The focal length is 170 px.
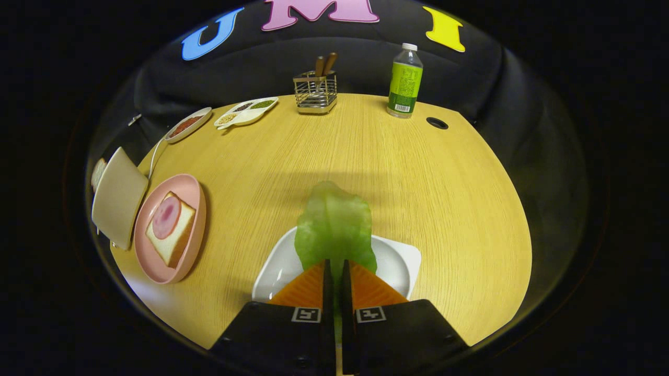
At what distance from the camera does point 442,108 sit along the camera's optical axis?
387 mm

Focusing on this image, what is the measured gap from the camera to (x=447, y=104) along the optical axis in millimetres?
477

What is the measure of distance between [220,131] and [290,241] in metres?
0.385

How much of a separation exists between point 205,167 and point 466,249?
44.5cm

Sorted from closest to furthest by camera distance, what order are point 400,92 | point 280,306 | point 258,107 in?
point 280,306 < point 400,92 < point 258,107

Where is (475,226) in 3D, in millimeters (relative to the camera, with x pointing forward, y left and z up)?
(169, -179, -48)

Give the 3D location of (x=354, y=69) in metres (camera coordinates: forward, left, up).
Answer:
(0.396, -0.049, 0.452)

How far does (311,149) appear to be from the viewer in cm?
26.5

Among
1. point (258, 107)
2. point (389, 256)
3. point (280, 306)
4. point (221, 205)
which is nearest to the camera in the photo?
point (280, 306)

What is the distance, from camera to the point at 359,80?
0.435 m

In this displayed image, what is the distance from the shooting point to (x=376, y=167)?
0.774 ft

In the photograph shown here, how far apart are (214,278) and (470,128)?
0.614m

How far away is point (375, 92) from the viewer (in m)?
0.471

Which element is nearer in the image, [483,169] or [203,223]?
[203,223]

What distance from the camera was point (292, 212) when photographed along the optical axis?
194 millimetres

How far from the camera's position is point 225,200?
20.5 centimetres

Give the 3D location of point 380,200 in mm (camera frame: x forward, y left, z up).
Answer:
(201, -50, -8)

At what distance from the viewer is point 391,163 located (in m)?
0.241

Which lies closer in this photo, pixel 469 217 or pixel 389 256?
pixel 389 256

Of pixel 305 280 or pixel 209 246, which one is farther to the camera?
pixel 209 246

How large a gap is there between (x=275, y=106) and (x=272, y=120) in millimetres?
105

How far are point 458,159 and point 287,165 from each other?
292 mm

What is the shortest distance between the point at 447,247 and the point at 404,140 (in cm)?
21.6
